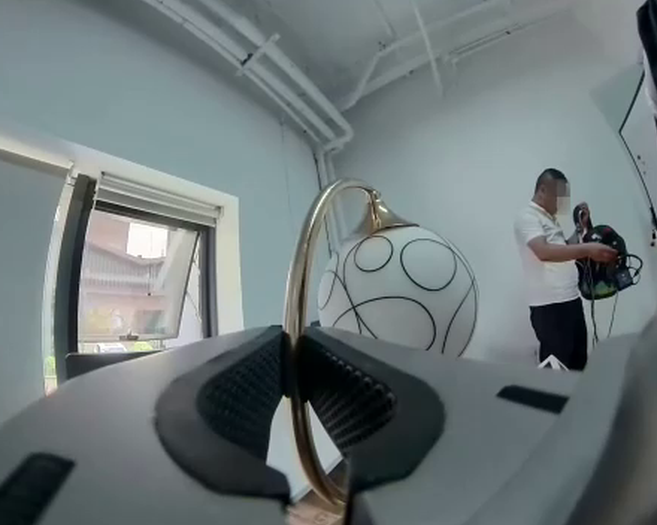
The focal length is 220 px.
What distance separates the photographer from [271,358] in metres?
0.09

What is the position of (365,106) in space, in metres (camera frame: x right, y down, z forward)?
(0.414, -1.516, 1.908)

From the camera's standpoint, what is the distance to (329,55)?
1.32m

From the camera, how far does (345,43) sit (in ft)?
4.02

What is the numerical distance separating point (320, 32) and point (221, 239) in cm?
164.3

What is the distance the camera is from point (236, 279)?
796 mm

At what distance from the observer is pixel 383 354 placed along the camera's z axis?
0.08m

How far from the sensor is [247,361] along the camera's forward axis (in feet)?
0.26

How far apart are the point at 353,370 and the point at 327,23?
6.357ft

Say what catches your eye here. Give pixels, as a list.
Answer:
- person [554,272]
- globe [403,294]

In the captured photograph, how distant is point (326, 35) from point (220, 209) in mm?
1543

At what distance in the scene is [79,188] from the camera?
35.3 centimetres

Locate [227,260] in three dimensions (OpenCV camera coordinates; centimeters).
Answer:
(-37.1, 0.0, 78.6)

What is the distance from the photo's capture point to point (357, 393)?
0.251ft

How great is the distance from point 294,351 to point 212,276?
2.571ft
